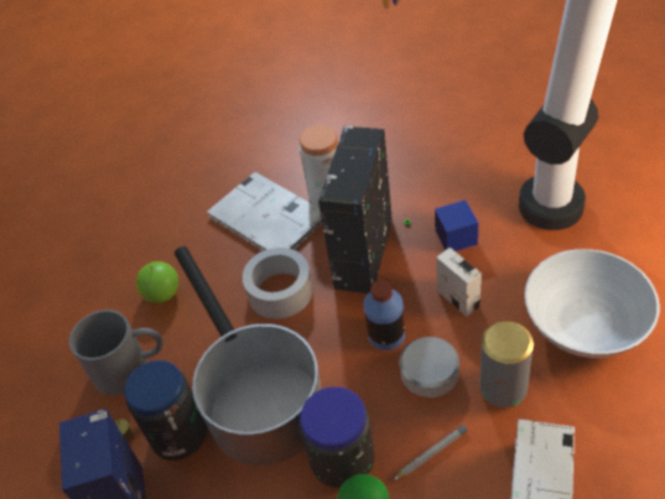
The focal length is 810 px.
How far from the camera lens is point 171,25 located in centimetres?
184.9

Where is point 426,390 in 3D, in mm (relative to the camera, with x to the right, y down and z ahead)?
(132, 197, 1138)

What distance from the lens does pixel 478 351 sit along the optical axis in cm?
119.6

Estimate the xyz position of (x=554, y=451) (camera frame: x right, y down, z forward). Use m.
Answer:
(0.275, 0.250, 1.011)

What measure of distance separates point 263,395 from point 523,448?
380 millimetres

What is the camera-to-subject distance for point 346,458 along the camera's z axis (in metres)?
1.019

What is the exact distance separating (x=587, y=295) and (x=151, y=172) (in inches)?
32.20

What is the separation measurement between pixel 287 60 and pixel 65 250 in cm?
62.2

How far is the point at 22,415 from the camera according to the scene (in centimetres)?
121.5

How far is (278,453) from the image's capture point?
109.9 centimetres

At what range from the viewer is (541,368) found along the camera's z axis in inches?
45.88

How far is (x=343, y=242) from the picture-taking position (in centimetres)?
120.0

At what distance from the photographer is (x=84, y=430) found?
1002 mm

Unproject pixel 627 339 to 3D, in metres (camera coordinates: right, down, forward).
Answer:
(0.423, 0.130, 1.159)

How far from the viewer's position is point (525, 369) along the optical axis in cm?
106.8
